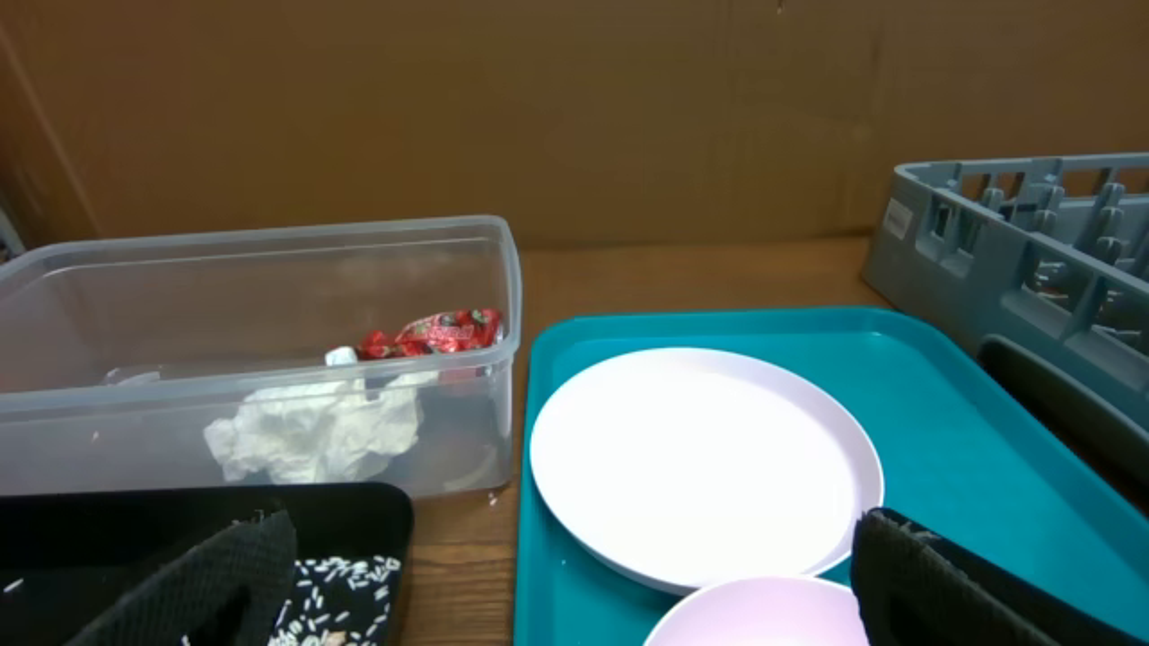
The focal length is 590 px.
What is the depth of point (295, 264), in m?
0.414
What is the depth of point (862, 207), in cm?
61.8
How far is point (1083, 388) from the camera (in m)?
0.339
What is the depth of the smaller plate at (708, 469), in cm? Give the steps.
Actual span ≈ 18.3 cm
Edges: (539, 491), (867, 441)
Span in pixels = √((867 − 539)² + (491 − 441)²) = 332 px
Distance = focal length × actual span ÷ span in pixels = 590 × 18.3 ÷ 332 = 32.5 cm
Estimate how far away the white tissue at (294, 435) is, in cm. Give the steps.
Actual span ≈ 9.6 cm
Edges: (208, 443), (417, 424)
Span in pixels = √((417 − 208)² + (443 − 424)²) = 210 px
Distance = focal length × actual span ÷ span in pixels = 590 × 9.6 ÷ 210 = 27.0 cm
